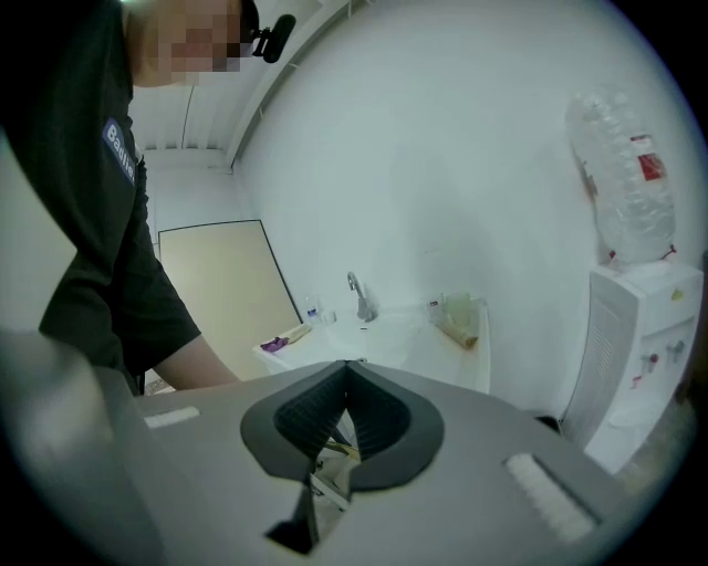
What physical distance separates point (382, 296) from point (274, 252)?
1079mm

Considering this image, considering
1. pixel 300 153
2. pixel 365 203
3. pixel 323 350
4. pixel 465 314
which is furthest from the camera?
pixel 300 153

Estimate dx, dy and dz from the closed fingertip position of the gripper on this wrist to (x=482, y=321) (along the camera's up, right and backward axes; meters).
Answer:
(-0.076, 0.407, -0.322)

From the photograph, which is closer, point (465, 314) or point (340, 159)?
point (465, 314)

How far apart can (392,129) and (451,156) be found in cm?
28.8

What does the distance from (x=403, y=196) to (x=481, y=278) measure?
44.0 cm

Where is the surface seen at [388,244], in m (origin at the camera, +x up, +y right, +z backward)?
(0.154, 0.163, -0.727)

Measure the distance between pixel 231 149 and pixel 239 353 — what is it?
2.111 meters

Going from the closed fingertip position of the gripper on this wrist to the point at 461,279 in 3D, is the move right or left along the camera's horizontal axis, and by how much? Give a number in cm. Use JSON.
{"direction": "right", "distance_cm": 42.3}

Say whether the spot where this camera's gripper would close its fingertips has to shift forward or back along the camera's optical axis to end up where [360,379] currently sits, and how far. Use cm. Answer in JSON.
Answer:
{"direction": "back", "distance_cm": 1.8}

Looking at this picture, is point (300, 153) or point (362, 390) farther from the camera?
point (300, 153)

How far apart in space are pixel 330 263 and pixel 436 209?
64.0 centimetres

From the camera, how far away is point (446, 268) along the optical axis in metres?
0.596

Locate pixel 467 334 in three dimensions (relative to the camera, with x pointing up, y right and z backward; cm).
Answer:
(-15.0, 31.3, -39.0)

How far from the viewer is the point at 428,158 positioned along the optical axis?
52.5 cm

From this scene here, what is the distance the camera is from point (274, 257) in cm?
142.5

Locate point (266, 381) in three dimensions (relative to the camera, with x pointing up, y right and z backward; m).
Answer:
(-0.051, -0.043, -0.070)

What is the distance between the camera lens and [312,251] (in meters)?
1.066

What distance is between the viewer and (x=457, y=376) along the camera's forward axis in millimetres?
303

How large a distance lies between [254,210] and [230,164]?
34.93 inches

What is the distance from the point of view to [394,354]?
667mm

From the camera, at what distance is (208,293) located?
1.008 metres

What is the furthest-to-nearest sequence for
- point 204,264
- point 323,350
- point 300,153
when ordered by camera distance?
point 204,264, point 300,153, point 323,350

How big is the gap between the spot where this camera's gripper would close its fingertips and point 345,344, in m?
0.799

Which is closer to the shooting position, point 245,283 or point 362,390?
point 362,390

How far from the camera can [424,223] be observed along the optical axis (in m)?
0.608

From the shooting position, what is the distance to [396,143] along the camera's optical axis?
0.574 meters
